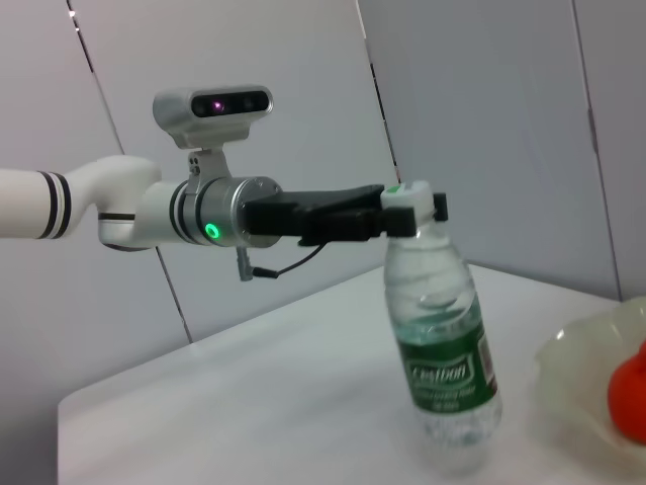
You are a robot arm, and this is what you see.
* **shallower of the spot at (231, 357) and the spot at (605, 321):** spot at (605, 321)
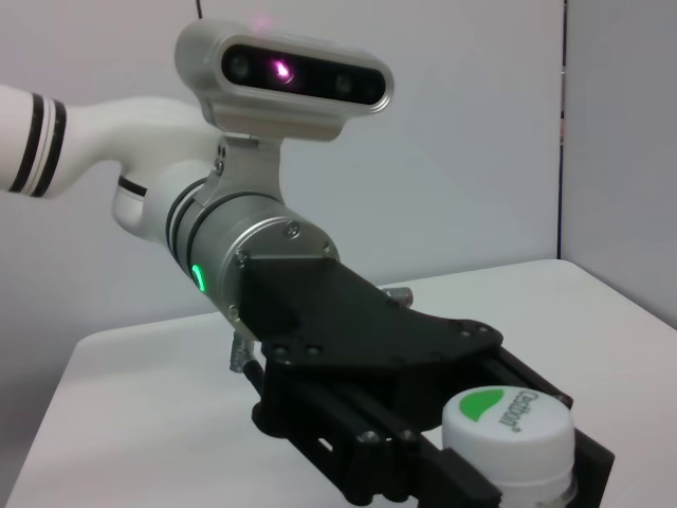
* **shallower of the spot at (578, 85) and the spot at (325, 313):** spot at (325, 313)
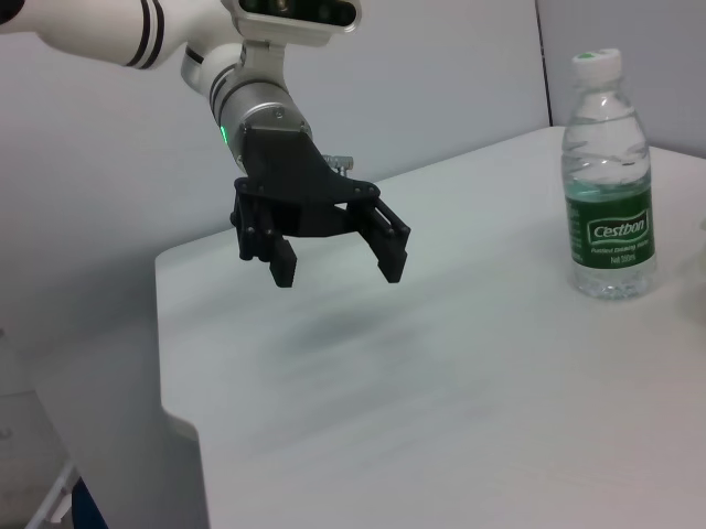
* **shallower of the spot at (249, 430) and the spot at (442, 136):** spot at (249, 430)
